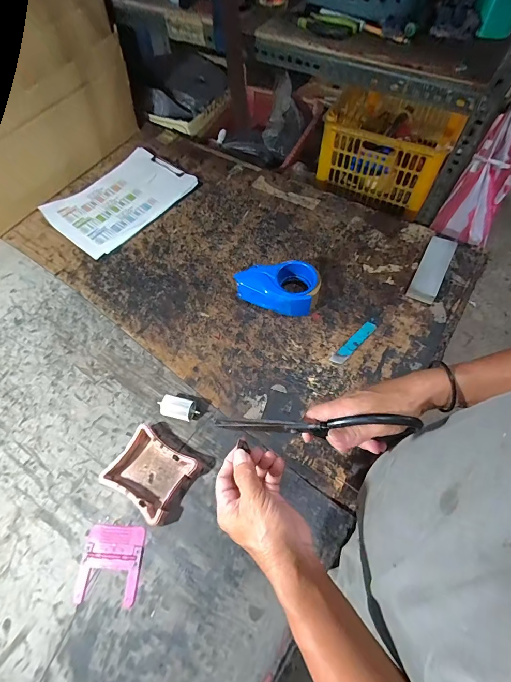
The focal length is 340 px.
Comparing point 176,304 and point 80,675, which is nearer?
point 80,675

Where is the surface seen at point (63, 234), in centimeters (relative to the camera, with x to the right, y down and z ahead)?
(-44.4, -24.8, 79.2)

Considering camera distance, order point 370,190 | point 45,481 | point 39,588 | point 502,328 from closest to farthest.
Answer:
point 39,588 < point 45,481 < point 370,190 < point 502,328

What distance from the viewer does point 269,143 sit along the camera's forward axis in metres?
1.003

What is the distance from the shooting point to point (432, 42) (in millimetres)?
568

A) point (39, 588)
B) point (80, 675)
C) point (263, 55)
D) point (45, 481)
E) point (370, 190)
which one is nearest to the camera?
point (80, 675)

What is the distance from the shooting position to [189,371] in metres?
0.635

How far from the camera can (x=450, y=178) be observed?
2.262ft

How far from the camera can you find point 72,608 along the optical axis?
475mm

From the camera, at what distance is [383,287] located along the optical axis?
2.258 feet

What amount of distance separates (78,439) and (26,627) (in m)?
0.250

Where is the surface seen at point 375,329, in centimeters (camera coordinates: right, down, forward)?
(22.6, -2.1, 64.5)

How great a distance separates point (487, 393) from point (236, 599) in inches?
16.34

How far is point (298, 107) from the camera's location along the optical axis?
3.316 feet

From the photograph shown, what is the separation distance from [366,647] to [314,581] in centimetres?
6.0

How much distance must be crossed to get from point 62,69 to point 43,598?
946mm

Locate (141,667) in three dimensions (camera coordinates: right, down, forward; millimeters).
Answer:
(-145, 416, 436)

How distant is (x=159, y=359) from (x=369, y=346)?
0.392 meters

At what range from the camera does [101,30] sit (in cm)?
70.6

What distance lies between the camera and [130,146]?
0.915m

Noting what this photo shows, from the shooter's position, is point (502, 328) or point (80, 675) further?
point (502, 328)

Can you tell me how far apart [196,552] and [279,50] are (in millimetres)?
851

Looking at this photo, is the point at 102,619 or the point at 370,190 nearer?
the point at 102,619
